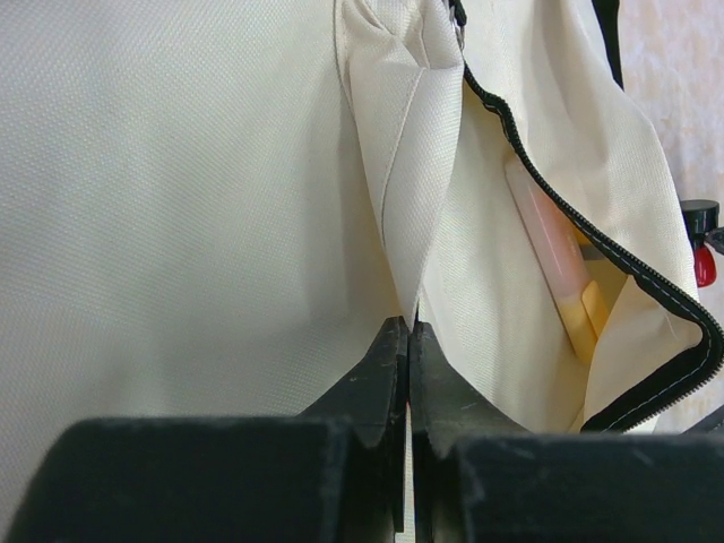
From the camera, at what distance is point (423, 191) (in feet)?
0.45

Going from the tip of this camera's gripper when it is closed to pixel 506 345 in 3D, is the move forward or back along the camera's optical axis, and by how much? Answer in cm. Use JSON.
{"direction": "forward", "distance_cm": 5.8}

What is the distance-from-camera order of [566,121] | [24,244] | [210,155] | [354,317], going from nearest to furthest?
[24,244] → [210,155] → [354,317] → [566,121]

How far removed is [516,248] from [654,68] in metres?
0.35

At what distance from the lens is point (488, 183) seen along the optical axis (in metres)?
0.20

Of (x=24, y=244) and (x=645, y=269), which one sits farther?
(x=645, y=269)

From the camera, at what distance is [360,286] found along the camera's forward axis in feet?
0.55

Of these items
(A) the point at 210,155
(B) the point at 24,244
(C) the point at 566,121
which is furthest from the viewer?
(C) the point at 566,121

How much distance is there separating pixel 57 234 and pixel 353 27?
0.10 meters

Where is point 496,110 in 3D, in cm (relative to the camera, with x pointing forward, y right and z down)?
(18.7, 5.3, -6.3)

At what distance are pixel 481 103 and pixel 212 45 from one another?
0.10 meters

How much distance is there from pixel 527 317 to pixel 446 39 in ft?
0.40

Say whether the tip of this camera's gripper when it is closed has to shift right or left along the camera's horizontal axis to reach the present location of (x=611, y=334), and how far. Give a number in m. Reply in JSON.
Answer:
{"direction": "right", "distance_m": 0.089}

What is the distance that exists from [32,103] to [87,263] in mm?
38

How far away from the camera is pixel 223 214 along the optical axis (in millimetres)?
144

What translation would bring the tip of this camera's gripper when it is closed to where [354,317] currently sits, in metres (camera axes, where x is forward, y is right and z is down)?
(0.018, -0.016, -0.004)

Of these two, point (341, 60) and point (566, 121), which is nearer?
point (341, 60)

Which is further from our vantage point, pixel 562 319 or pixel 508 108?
pixel 562 319

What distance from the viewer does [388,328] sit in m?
0.13

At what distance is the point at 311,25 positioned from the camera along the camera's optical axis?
15.5 cm

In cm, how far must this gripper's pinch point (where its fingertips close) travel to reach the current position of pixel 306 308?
3.4

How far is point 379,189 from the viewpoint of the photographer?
0.15 m

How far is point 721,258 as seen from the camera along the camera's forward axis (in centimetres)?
50.9

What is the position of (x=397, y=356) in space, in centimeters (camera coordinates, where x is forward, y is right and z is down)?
(11.0, 0.8, 1.9)

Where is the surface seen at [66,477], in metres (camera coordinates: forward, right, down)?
(0.034, -0.019, 0.013)

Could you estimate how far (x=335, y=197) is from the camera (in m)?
0.16

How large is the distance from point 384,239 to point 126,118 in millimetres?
75
